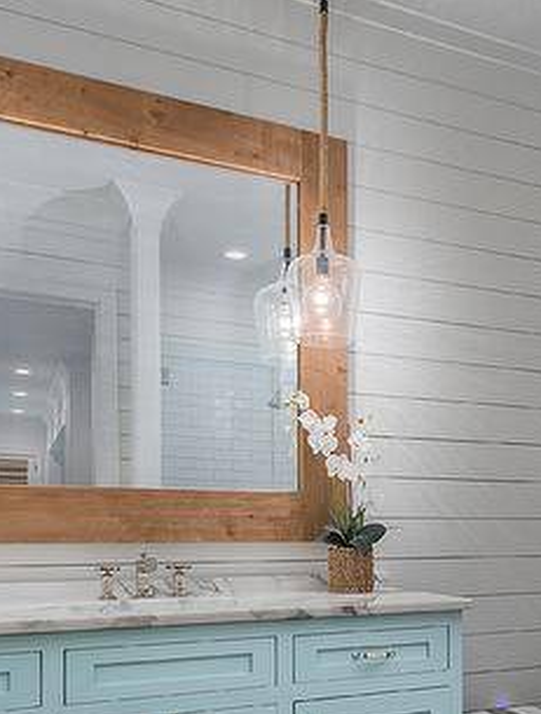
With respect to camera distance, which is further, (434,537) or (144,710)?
(434,537)

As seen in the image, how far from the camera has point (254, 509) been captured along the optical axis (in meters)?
2.75

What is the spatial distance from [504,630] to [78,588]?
1.51 metres

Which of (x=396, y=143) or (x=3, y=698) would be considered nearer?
(x=3, y=698)

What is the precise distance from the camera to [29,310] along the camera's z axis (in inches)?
105

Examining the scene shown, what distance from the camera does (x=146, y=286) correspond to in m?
2.79

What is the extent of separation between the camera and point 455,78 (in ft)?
10.8

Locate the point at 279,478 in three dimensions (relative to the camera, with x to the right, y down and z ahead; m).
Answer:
(0.03, 0.41, 2.81)

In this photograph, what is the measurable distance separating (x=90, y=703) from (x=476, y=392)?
1785 mm

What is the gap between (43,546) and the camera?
2.52 metres

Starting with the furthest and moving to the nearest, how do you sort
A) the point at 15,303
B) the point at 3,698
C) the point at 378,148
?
the point at 378,148 > the point at 15,303 > the point at 3,698

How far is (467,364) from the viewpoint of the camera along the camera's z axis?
10.2 ft

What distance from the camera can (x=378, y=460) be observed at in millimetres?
2916

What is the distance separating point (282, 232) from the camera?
2.99 m

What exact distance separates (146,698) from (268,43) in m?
2.14

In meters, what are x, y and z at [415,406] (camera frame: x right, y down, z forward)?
(0.52, 0.18, 3.01)

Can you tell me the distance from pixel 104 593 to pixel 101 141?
1.36 m

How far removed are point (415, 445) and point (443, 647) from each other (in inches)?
33.5

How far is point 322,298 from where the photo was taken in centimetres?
267

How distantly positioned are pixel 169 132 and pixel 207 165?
0.47 ft

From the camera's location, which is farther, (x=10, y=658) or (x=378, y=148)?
(x=378, y=148)

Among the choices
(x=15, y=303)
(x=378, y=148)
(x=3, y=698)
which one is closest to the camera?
(x=3, y=698)

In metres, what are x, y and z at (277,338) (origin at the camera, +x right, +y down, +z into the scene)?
(0.03, -0.05, 2.86)
